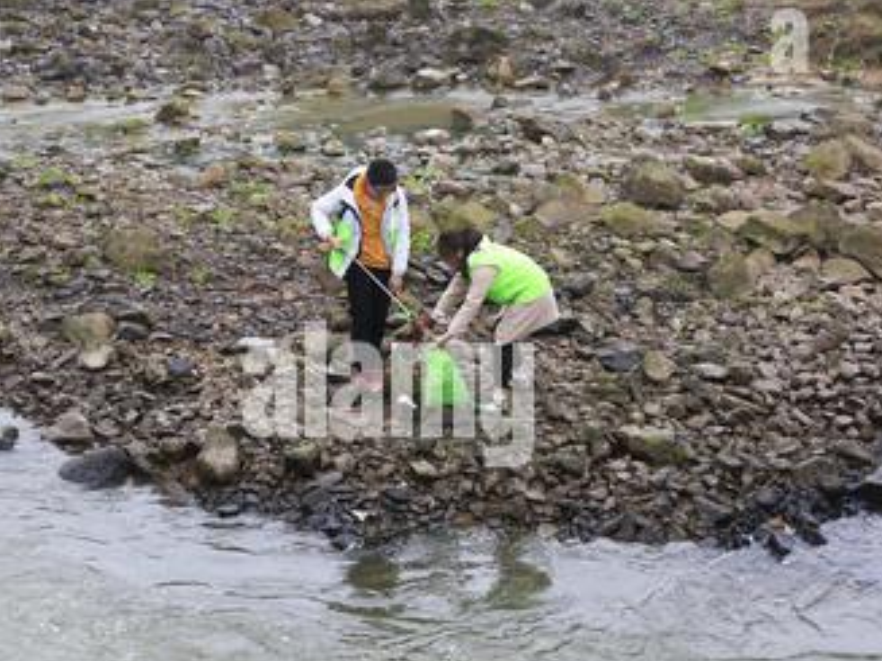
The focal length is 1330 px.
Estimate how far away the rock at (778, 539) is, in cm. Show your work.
Endpoints: (779, 524), (779, 560)
Real span ≈ 31.0 cm
Span in the image = 560 - 524 = 36 px
Depth = focal length × real span / span in the image = 1330 × 31.0 / 36 = 1145.3 cm
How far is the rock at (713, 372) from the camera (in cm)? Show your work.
Endpoints: (693, 369), (729, 373)
Real span ≈ 35.8 cm
Span in the image = √((729 - 693)² + (373 - 369)²) = 36 px
Depth = focal length × real span / span in the image = 1330 × 35.8 / 36 = 1322.6 cm
